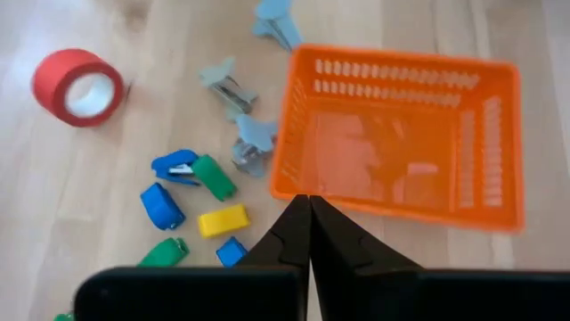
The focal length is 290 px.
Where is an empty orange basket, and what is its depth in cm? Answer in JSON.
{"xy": [401, 134], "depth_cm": 24.0}
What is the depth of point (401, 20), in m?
0.268
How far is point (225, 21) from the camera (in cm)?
28.5
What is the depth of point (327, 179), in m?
0.237
